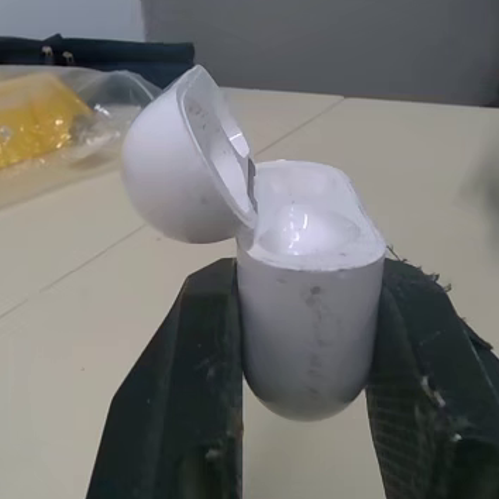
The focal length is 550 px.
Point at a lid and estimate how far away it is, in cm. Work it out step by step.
Pixel: (186, 152)
Edge pixels: (154, 102), (222, 238)
Span in pixels = sqrt((222 - 154)^2 + (238 - 102)^2) = 152 px
True span ≈ 2.1 cm
Depth = focal length * true span / span in pixels = 550 * 2.1 / 152 = 7.6 cm
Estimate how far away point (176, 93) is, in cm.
7.5
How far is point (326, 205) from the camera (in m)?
0.081
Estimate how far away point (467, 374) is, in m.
0.064
